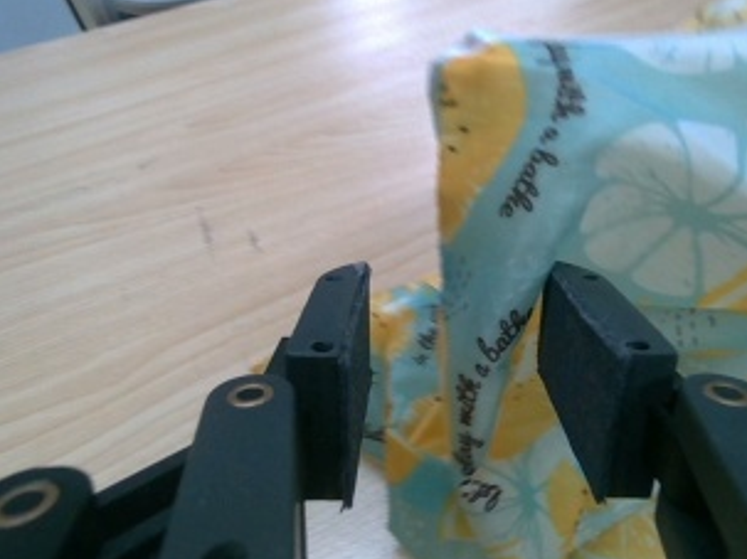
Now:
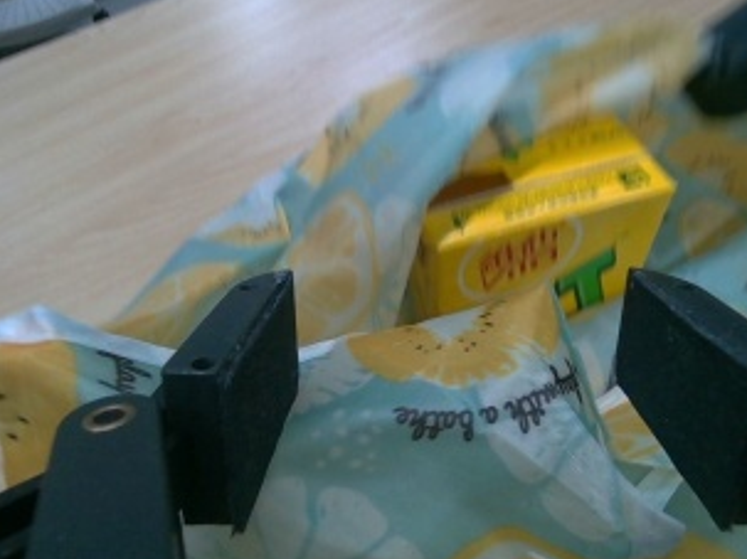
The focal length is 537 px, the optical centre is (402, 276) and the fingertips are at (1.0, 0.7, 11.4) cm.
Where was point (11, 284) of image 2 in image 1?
[248, 167]
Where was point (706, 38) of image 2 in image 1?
out of view
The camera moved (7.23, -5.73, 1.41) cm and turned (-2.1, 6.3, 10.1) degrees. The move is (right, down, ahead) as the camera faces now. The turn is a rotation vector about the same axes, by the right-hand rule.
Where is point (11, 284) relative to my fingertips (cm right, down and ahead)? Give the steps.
In image 1: (248, 167)
Lens distortion: small
Without the rotation = (248, 167) rotated by (2.1, -6.3, -10.1) degrees = (161, 177)
Disparity in x = 161 - 11 = 150 px
Pixels from centre = 161 - 402 = -241 px
Depth = (focal length · move right - pixels from centre · move ahead) / disparity = (537 · 7.23 - (-241) · 1.41) / 150 = (3882.51 - (-339.81)) / 150 = 4222.32 / 150 = 28.1 cm
Right of the camera ≈ -20.7 cm
Down from the camera ≈ 0.4 cm
Offset = (right, down, depth) - fingertips = (-20.7, 0.4, 28.1) - (1.0, 0.7, 11.4) = (-21.7, -0.3, 16.7) cm
Would the fingertips close on that exact spot? no
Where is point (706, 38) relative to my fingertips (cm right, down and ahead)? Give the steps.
In image 1: out of view, so can't triangulate
Depth by eye ≈ 13.7 cm
Right of the camera = (x - centre x) · depth / focal length = (706 - 402) · 13.7 / 537 = 7.8 cm
Down from the camera = (y - centre y) · depth / focal length = (38 - 276) · 13.7 / 537 = -6.1 cm
Offset = (right, down, depth) - fingertips = (7.8, -6.1, 13.7) - (1.0, 0.7, 11.4) = (6.8, -6.8, 2.3) cm
Would the fingertips close on that exact spot? no
